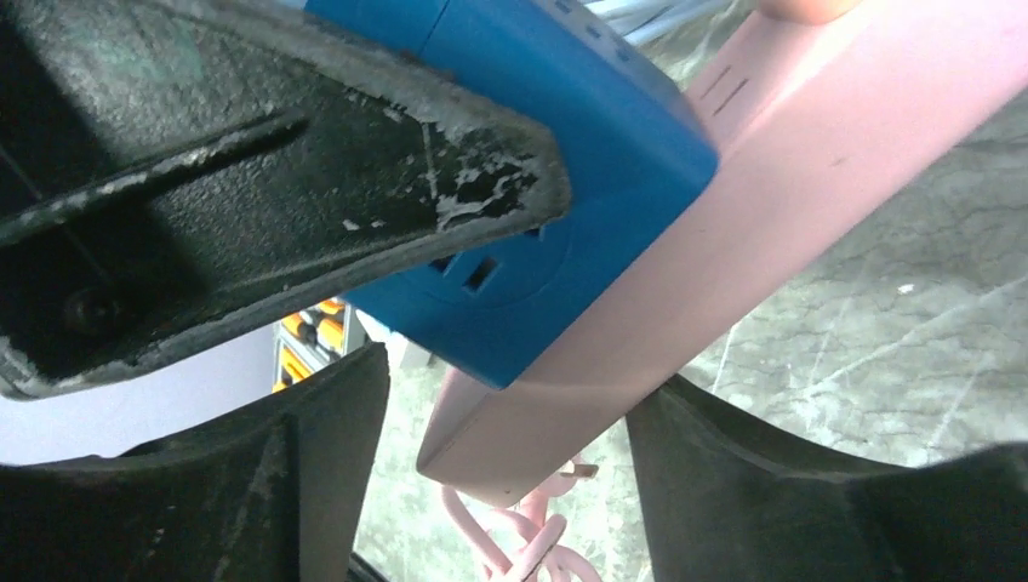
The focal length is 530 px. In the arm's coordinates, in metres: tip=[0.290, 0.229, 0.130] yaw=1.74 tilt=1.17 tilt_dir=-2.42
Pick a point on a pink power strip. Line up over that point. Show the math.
Pink power strip: at (837, 102)
Where the gripper would land: (726, 337)
Gap right in the image ≈ 0.092 m
Gap up in the image ≈ 0.043 m
Image right, in the arm's axes = (cos(yaw), sin(yaw)) = (cos(1.74), sin(1.74)) = (-0.168, 0.986)
Image up, in the arm's axes = (-sin(yaw), cos(yaw)) = (-0.986, -0.168)
Move = gap right · image right + gap up · image up = 0.092 · (-0.168, 0.986) + 0.043 · (-0.986, -0.168) = (-0.058, 0.083) m
New position = tip + move = (0.290, 0.229) + (-0.058, 0.083) = (0.232, 0.312) m
Length of the move = √((-0.058)² + 0.083²) = 0.101 m
Lined up to begin with (within 0.02 m)? 0.101 ≥ 0.02, so no
